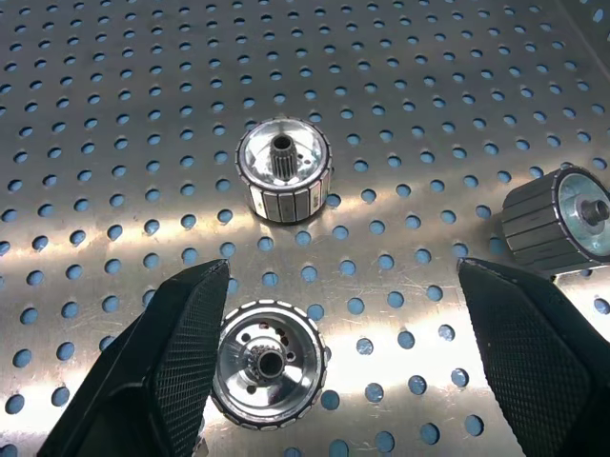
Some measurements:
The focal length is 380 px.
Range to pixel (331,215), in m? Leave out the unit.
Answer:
0.186
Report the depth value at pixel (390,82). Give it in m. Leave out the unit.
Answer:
0.221
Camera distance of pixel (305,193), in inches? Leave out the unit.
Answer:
6.4
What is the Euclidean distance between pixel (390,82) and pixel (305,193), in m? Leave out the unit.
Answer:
0.105
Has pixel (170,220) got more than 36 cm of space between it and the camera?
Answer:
Nope.
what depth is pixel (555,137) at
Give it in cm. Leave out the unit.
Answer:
21.0
